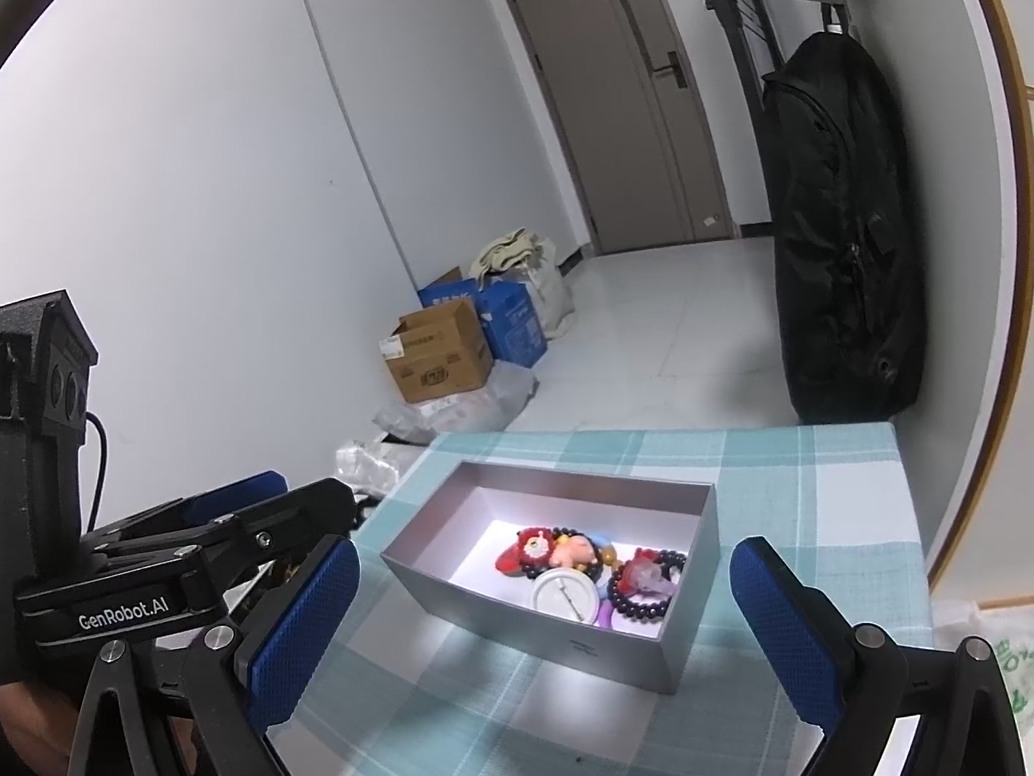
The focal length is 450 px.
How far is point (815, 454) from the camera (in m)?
0.29
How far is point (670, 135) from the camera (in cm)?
198.7
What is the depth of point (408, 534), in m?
0.28
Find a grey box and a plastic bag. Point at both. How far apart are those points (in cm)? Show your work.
Grey box: at (445, 552), depth ~ 30.4 cm
Plastic bag: at (489, 407), depth ~ 122.3 cm
Gap across the image ~ 13.5 cm
Depth gap = 122.3 - 30.4 = 91.9 cm
Distance = sqrt(gap across the image**2 + depth gap**2) = sqrt(13.5**2 + 91.9**2) = 92.9 cm
